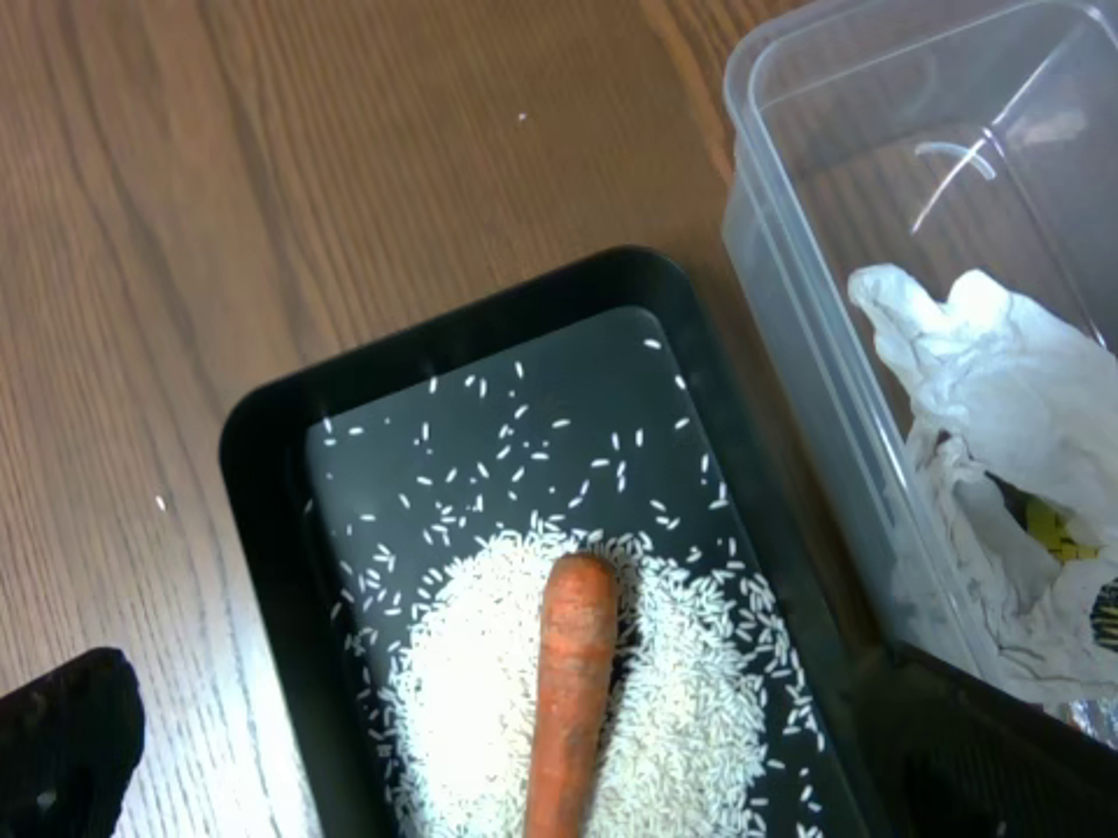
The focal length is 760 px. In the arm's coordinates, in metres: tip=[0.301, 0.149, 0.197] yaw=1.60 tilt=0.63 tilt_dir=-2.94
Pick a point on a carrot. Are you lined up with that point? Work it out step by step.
Carrot: at (581, 606)
Spot straight below the gripper: (548, 597)
Offset right in the picture ≈ 0.011 m
Offset up in the picture ≈ -0.002 m
Picture right, in the arm's axes = (cos(yaw), sin(yaw)) = (cos(1.60), sin(1.60)) = (-0.029, 1.000)
Picture up, in the arm's axes = (-sin(yaw), cos(yaw)) = (-1.000, -0.029)
Move = offset right * picture right + offset up * picture up = 0.011 * (-0.029, 1.000) + (-0.002) * (-1.000, -0.029) = (0.002, 0.011) m
New position = tip + move = (0.301, 0.149) + (0.002, 0.011) = (0.303, 0.160) m
Length of the move = sqrt(0.002^2 + 0.011^2) = 0.011 m
Lined up (within 0.02 m)? 0.011 < 0.02, so yes
